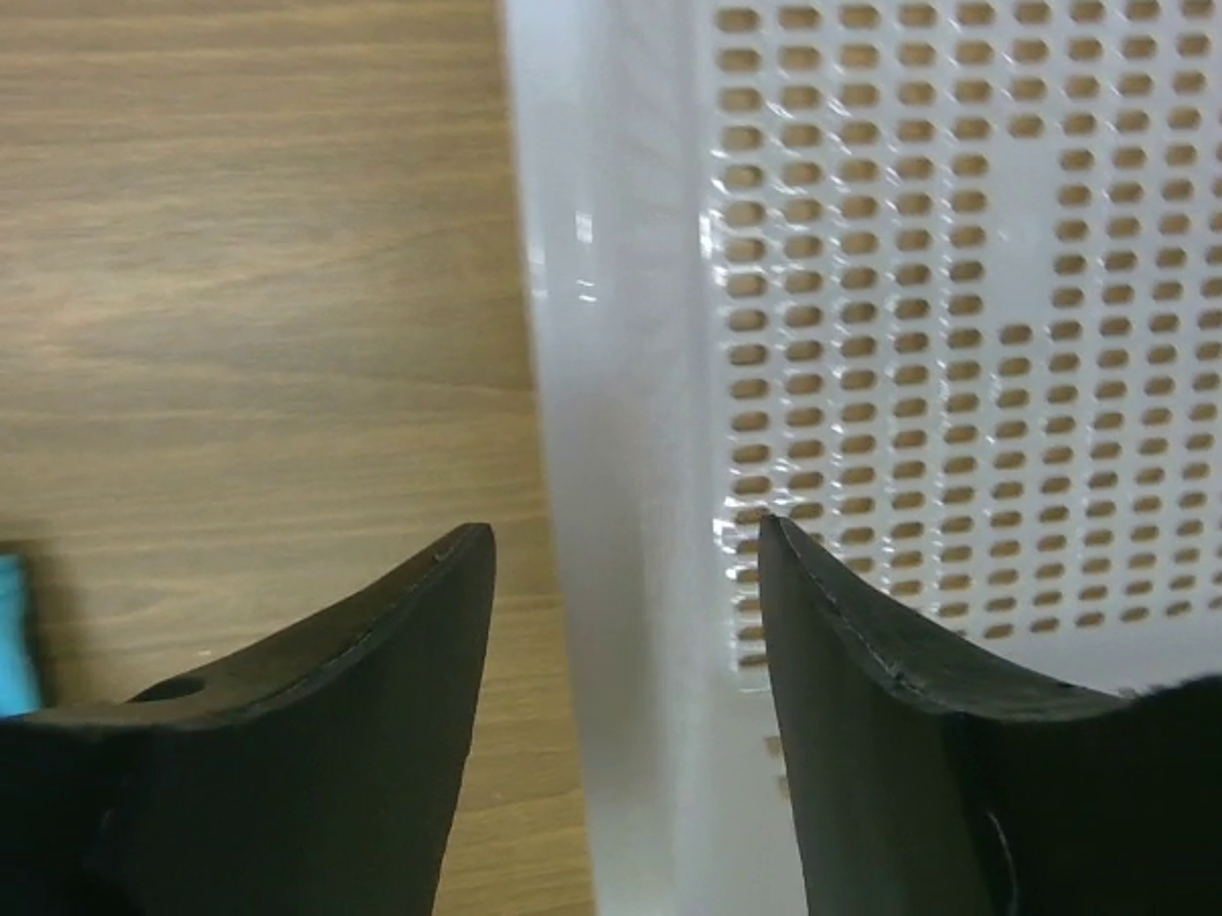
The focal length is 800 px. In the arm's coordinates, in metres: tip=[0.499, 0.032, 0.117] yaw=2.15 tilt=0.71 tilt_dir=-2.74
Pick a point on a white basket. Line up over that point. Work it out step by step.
White basket: pixel (912, 236)
Spot straight below the gripper: (592, 450)
Offset right in the picture ≈ 0.095 m
Offset up in the picture ≈ 0.061 m
Picture right, in the arm's axes = (cos(yaw), sin(yaw)) = (cos(2.15), sin(2.15)) = (-0.547, 0.837)
Picture up, in the arm's axes = (-sin(yaw), cos(yaw)) = (-0.837, -0.547)
Move = offset right · picture right + offset up · picture up = 0.095 · (-0.547, 0.837) + 0.061 · (-0.837, -0.547) = (-0.103, 0.046) m
Goal = tip + move = (0.499, 0.032) + (-0.103, 0.046) = (0.396, 0.078) m
Length of the move = √((-0.103)² + 0.046²) = 0.113 m
Lined up already (within 0.02 m)? 0.113 ≥ 0.02, so no
